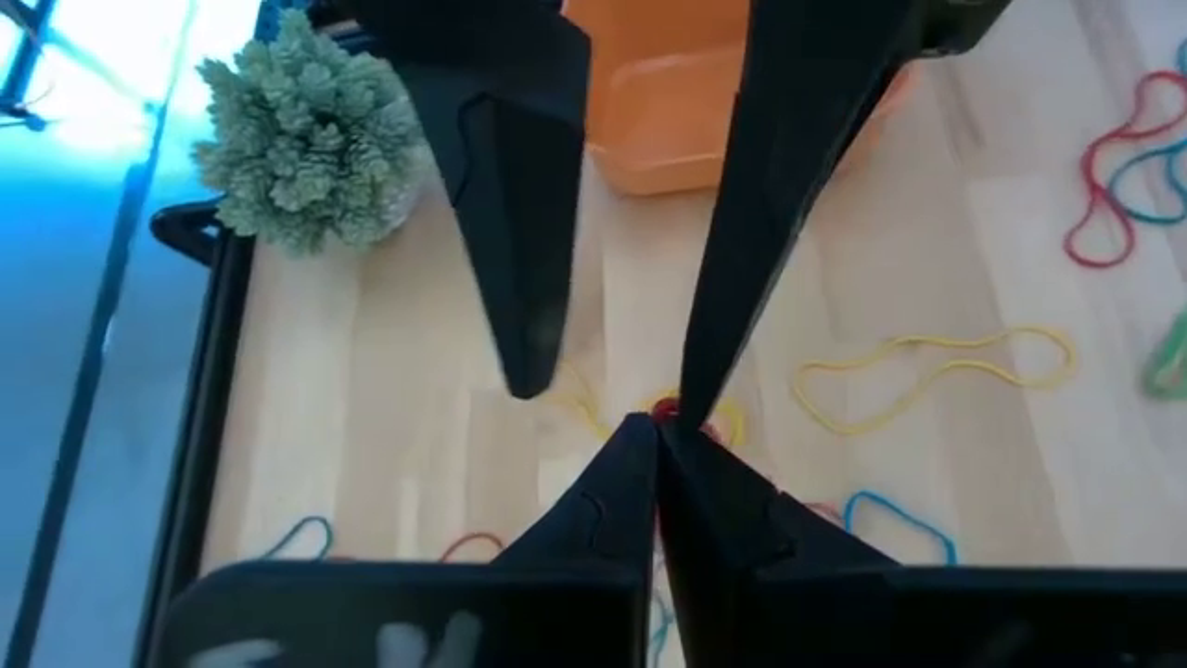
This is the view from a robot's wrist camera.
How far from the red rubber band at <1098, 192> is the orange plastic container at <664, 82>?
28.3 cm
